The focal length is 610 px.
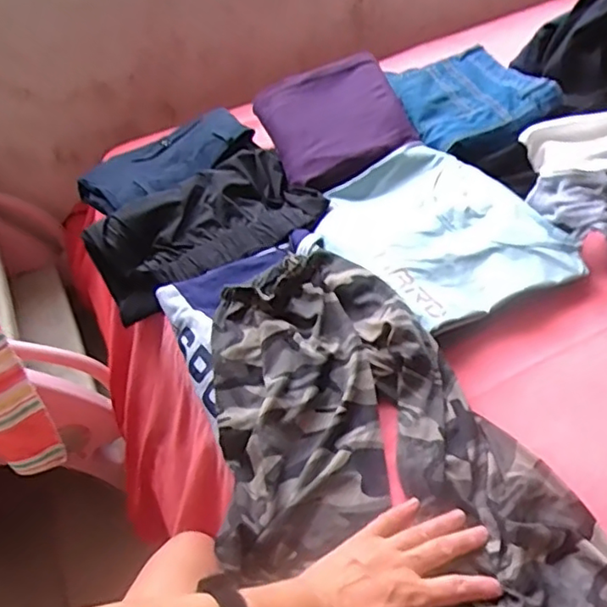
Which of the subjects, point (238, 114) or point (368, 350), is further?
point (238, 114)

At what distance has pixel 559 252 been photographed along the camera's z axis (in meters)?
0.702

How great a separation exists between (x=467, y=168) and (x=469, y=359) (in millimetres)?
297

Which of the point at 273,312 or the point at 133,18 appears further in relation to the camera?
the point at 133,18

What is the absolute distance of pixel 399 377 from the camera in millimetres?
614

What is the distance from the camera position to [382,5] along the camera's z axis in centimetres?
122.7

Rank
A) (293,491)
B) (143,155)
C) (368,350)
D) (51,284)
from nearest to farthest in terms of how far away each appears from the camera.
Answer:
(293,491) < (368,350) < (143,155) < (51,284)

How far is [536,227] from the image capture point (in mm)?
740

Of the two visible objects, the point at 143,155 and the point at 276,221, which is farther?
the point at 143,155

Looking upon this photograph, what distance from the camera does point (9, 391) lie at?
722 mm

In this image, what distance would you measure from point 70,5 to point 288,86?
342mm

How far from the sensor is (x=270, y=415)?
596 millimetres

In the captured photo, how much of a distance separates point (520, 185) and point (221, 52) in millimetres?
616

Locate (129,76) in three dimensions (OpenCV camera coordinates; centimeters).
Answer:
(-29.7, -38.6, 103.7)

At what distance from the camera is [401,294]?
0.654m

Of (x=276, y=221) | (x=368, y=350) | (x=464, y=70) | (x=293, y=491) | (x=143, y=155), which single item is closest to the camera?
(x=293, y=491)

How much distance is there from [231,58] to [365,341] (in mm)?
741

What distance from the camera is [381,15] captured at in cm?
124.0

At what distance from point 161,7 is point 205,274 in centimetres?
54.3

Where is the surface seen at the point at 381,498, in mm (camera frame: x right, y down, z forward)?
(70, 177, 553)

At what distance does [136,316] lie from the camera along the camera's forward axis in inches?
30.47

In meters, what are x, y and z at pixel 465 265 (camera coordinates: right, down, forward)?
(0.185, -0.043, 0.696)

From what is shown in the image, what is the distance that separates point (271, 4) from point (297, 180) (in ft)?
1.640
